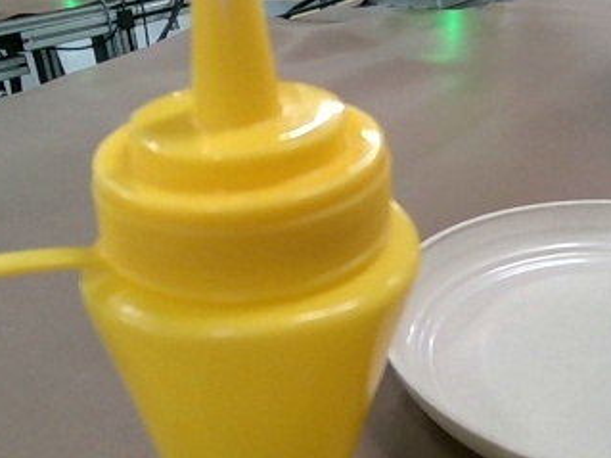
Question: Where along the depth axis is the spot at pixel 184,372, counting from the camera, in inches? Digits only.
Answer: 3.6

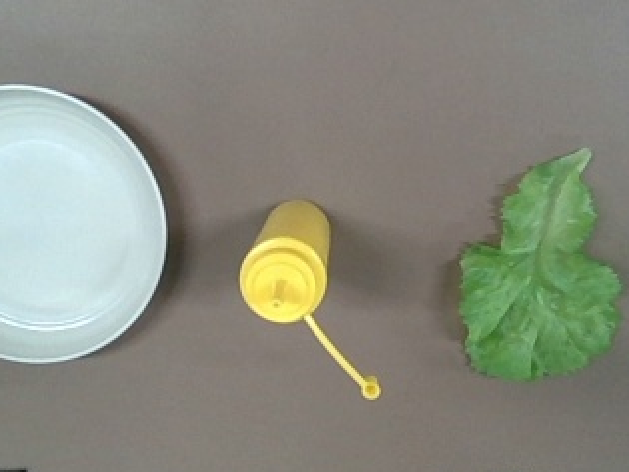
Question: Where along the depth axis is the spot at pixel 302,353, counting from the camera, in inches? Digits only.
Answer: 22.7

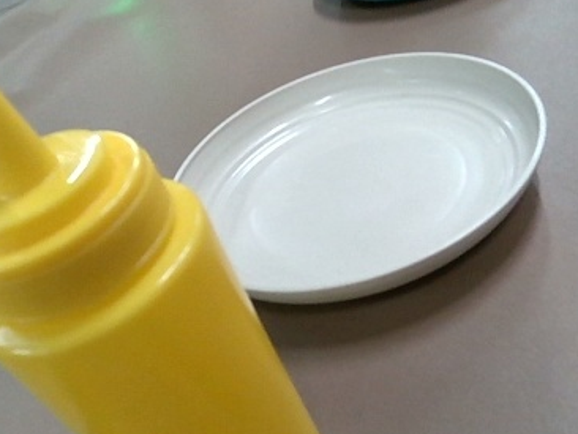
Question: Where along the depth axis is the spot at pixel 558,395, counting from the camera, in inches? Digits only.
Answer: 8.0

